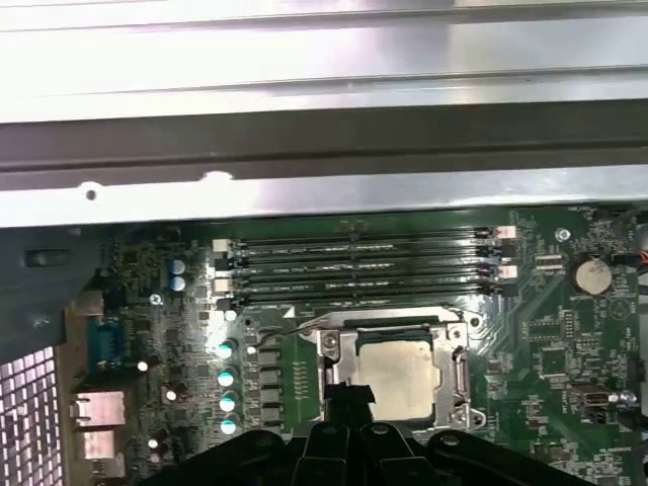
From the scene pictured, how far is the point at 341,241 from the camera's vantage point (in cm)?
22.3

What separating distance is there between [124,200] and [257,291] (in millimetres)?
153

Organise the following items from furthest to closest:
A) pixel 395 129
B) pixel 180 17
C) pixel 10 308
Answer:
pixel 180 17, pixel 10 308, pixel 395 129

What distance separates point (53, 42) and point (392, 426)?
0.280 m

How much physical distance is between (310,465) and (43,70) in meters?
0.269

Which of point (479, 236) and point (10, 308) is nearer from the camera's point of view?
point (10, 308)

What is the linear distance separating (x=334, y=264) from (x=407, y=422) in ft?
0.314

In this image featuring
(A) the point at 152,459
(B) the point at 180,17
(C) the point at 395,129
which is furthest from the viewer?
(B) the point at 180,17

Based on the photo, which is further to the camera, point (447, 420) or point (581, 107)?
point (447, 420)

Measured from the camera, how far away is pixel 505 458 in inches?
3.93

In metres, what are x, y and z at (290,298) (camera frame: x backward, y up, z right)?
(-0.224, -0.028, -0.019)

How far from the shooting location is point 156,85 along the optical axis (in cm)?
24.1

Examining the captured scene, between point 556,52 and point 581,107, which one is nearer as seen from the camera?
point 581,107

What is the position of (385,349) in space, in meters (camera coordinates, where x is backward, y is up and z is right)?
(-0.218, -0.055, 0.033)

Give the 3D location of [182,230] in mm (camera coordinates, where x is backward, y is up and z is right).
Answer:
(-223, 10, -79)

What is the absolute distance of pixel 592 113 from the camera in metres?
0.074

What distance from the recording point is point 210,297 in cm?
22.4

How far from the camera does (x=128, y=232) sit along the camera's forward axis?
0.222 meters

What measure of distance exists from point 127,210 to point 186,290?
0.159 metres

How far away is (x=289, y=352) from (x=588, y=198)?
179mm

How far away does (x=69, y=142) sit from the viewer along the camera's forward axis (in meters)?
0.072

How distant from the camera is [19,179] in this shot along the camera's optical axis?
7.2 centimetres

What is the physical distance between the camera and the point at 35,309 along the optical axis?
5.82 inches
